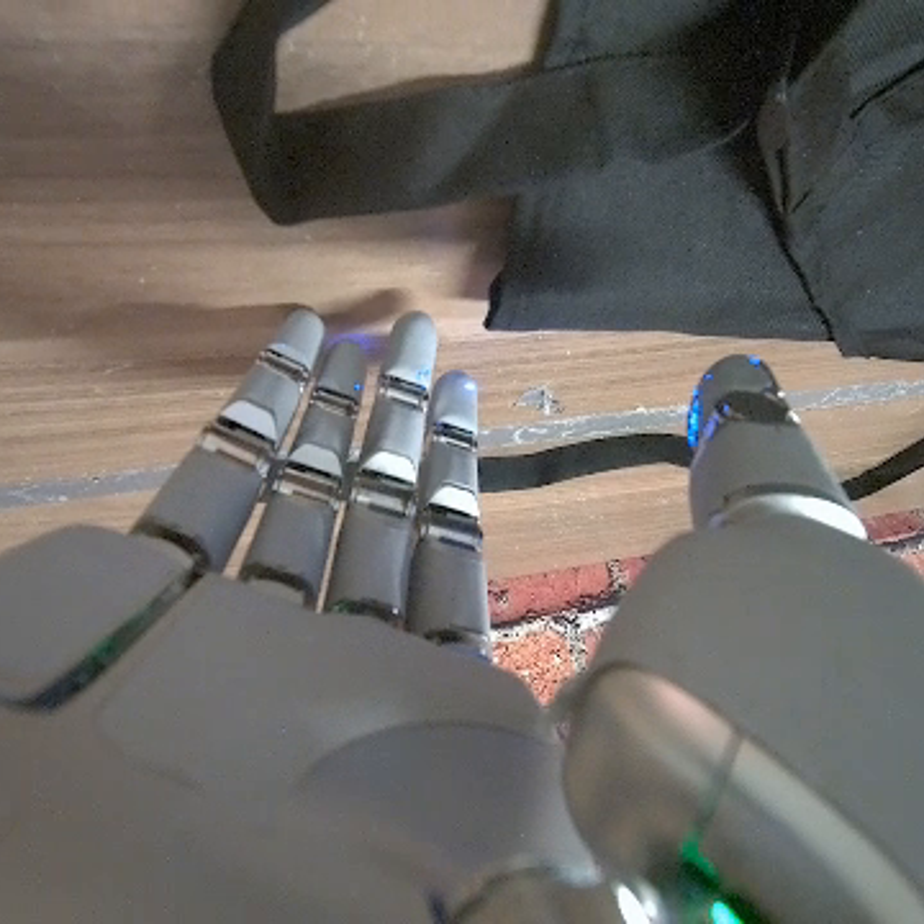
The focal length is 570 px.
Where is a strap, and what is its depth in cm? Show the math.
Pixel: (437, 145)
Endpoints: (219, 111), (750, 111)
Size in the image = 750 − 219 = 531 px
Real size ≈ 12.0 cm
Distance from the camera = focal length × real size ÷ size in the image = 570 × 12.0 ÷ 531 = 12.9 cm
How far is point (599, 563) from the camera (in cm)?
53.4
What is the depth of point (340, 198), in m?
0.121
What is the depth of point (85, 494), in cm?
24.2
